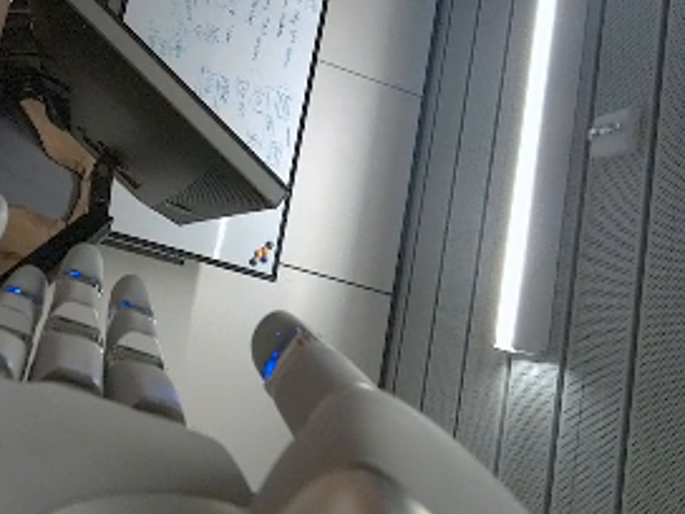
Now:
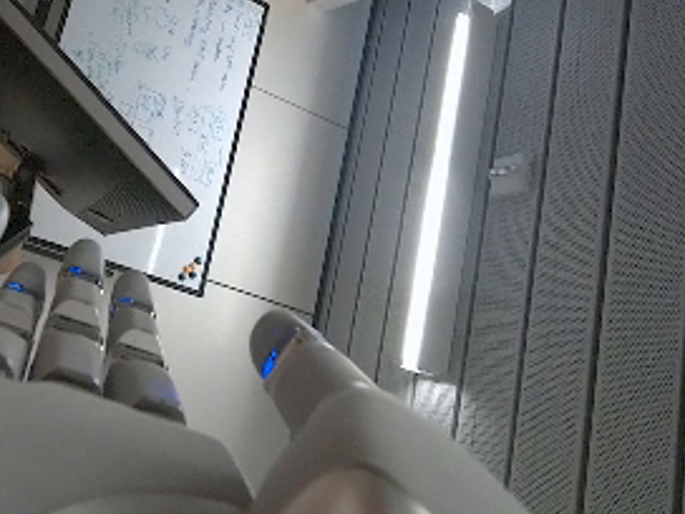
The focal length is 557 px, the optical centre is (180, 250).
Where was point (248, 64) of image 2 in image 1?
[313, 37]
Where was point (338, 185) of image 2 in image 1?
[413, 157]
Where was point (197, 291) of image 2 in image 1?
[270, 275]
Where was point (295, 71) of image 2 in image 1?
[363, 40]
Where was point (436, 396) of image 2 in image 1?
[534, 377]
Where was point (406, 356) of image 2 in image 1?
[500, 335]
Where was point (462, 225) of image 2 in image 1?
[558, 192]
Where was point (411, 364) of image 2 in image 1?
[506, 343]
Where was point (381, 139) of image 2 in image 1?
[460, 105]
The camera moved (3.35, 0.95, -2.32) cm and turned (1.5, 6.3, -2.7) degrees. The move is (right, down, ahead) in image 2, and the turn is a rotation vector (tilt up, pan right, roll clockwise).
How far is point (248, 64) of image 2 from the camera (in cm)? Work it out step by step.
Same point in image 1: (313, 37)
Lens distortion: small, but non-square pixels can throw off triangulation
Estimated depth ≈ 230.4 cm
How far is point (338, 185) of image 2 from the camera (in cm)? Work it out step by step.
Same point in image 1: (413, 157)
Lens distortion: small
Corrected for the turn = (413, 157) rotated by (-1.5, -6.3, 2.7) degrees = (347, 184)
Disparity in x = 347 - 338 = 9 px, too small to triangulate
Estimated depth ≈ 269.3 cm
